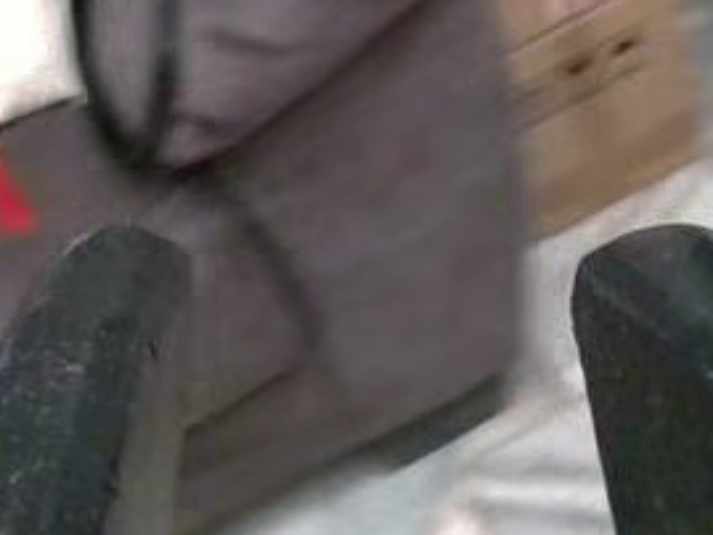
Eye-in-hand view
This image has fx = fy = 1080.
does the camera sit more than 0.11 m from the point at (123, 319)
no
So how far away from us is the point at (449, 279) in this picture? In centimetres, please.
approx. 84.4 cm
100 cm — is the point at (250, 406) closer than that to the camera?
yes
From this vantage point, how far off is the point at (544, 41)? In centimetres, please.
approx. 98.8 cm
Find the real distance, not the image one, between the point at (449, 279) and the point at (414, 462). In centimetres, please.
approx. 22.7 cm
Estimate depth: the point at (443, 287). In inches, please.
approx. 33.3 in
